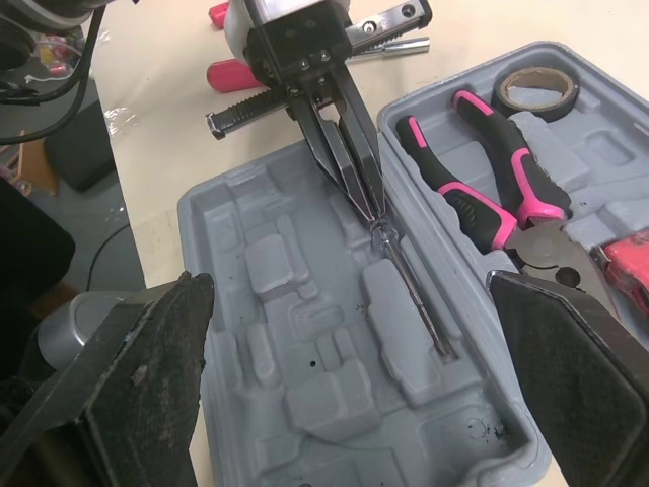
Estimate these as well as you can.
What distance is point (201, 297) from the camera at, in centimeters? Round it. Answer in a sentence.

The distance from the camera to point (201, 297) is 9 centimeters.

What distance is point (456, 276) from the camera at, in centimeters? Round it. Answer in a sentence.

The distance from the camera to point (456, 276) is 18 centimeters.

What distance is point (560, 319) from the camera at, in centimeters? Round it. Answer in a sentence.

The distance from the camera to point (560, 319) is 7 centimeters.

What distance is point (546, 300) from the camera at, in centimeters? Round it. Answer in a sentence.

The distance from the camera to point (546, 300) is 8 centimeters.

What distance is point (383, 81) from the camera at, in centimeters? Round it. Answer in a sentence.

The distance from the camera to point (383, 81) is 30 centimeters.

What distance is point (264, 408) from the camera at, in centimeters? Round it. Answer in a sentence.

The distance from the camera to point (264, 408) is 17 centimeters.

